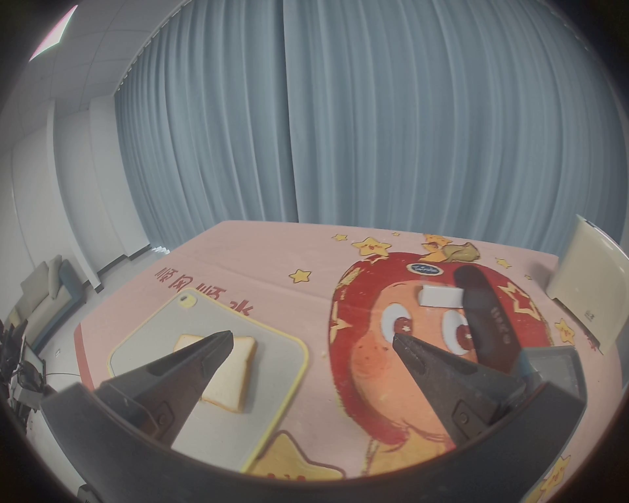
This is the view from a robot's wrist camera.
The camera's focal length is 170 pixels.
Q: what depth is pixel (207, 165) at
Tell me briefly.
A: Close to 110.8 centimetres.
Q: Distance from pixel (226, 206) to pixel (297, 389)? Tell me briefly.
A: approx 139.0 centimetres
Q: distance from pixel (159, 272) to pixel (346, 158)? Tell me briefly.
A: About 90.0 centimetres.
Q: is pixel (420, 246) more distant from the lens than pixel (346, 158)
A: No
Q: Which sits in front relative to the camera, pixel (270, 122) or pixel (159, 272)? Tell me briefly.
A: I'd say pixel (159, 272).
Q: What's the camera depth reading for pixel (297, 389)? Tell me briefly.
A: Roughly 13.2 centimetres.
